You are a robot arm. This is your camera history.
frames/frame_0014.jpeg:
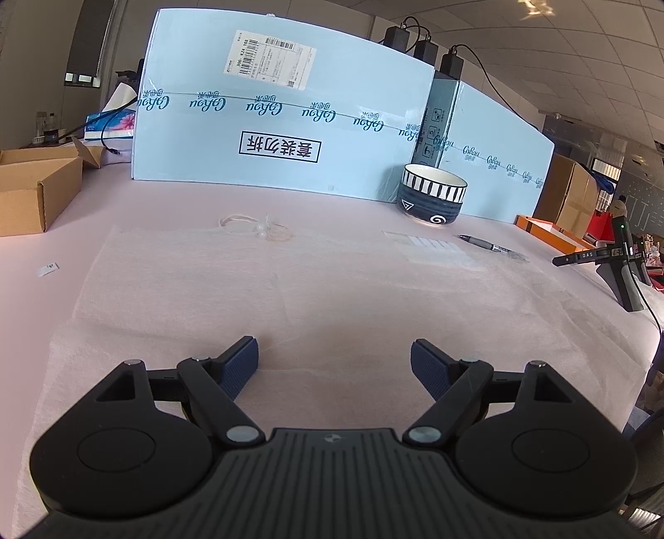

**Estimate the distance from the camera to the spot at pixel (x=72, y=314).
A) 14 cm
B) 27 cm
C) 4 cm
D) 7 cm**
A

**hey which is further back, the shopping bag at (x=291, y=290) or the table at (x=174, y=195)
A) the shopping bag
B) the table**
B

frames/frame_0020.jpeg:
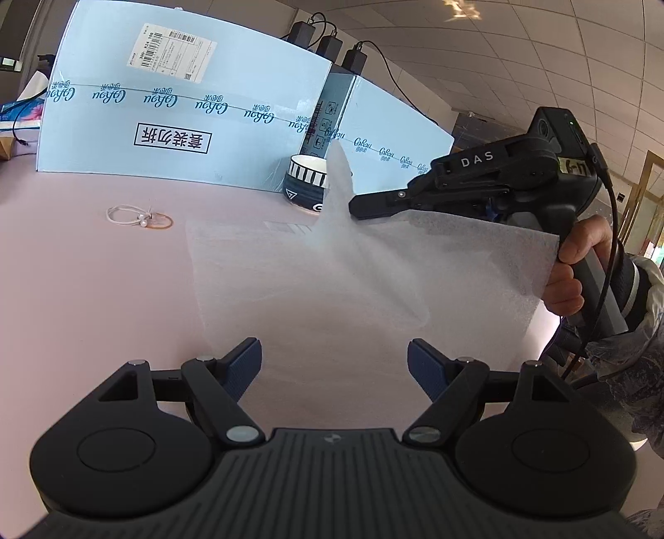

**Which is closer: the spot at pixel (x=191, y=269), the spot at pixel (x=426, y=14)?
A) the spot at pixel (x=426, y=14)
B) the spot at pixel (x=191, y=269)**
B

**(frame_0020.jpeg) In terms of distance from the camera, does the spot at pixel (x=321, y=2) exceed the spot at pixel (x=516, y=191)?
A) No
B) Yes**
B

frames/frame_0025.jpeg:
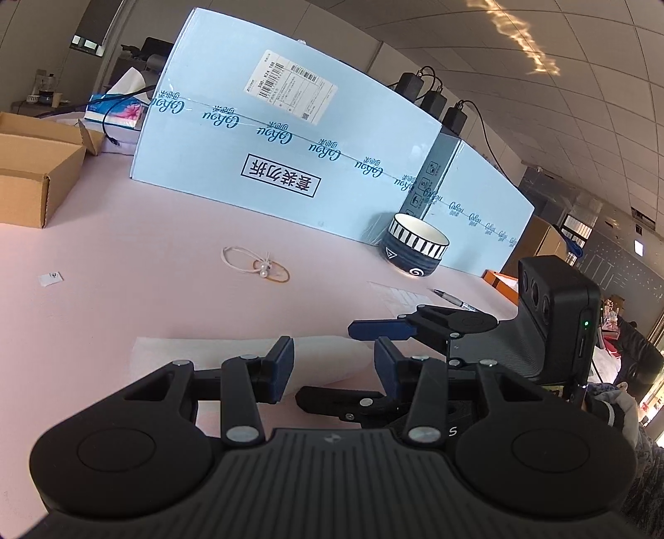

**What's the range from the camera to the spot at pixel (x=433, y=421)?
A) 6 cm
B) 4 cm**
A

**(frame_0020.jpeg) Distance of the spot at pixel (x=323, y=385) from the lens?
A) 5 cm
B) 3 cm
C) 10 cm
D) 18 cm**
D

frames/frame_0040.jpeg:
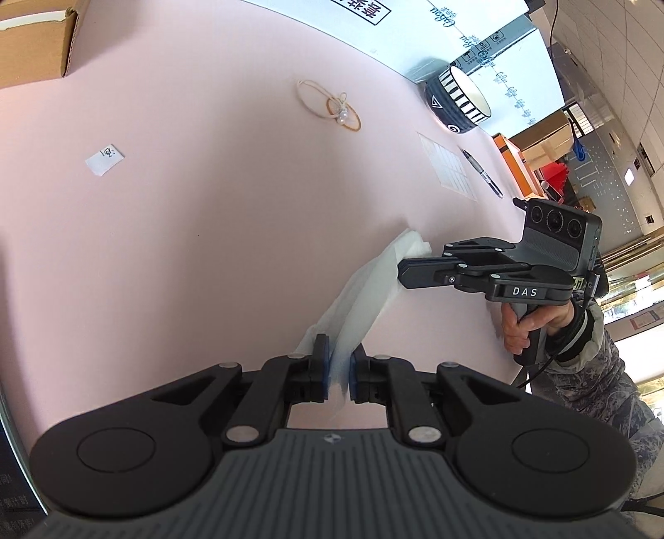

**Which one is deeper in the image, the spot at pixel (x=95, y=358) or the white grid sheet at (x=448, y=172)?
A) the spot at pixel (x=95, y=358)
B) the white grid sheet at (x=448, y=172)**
B

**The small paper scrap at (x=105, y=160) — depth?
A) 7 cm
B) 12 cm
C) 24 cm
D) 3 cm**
B

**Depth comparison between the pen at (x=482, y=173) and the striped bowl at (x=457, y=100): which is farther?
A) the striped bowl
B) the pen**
B

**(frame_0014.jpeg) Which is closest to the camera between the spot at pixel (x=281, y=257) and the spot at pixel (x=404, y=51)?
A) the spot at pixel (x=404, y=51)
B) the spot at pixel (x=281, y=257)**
B

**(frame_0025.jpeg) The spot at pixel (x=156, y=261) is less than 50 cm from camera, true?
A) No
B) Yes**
B

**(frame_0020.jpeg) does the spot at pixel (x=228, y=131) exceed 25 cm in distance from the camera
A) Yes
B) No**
A

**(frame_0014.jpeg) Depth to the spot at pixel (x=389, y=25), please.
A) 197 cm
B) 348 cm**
B

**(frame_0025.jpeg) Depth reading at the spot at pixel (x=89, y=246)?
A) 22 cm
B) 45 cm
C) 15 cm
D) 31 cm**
A

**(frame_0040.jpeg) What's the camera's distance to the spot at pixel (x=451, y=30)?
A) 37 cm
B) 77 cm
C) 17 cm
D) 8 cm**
A

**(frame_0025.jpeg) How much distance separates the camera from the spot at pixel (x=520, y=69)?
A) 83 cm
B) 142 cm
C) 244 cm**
C

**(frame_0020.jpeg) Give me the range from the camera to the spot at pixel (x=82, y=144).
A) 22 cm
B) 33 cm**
B

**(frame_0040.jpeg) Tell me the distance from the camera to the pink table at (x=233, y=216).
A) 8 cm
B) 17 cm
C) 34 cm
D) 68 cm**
B

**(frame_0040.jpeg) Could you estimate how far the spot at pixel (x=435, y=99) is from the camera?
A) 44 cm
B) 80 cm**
A

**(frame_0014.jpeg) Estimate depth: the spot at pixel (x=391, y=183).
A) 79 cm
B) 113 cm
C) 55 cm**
C

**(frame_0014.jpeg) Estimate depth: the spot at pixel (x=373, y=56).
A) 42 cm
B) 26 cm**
A

